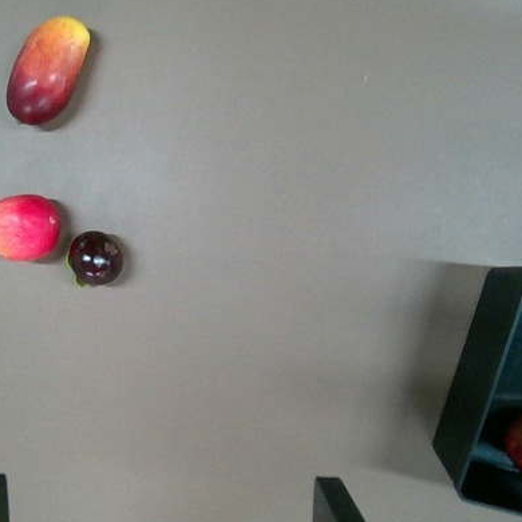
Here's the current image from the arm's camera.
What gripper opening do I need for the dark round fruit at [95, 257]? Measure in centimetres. Around 5.7 cm, I'd say.
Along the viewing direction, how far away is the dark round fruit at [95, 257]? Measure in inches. The camera is 22.1 in from the dark round fruit at [95, 257].
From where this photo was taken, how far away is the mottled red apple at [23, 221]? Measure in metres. The depth is 0.548 m.
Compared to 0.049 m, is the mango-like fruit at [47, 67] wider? yes
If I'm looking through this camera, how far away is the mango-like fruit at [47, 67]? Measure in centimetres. I'd say 53.7 cm.
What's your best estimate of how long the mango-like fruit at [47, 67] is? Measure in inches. Best guess, 4.6 in.
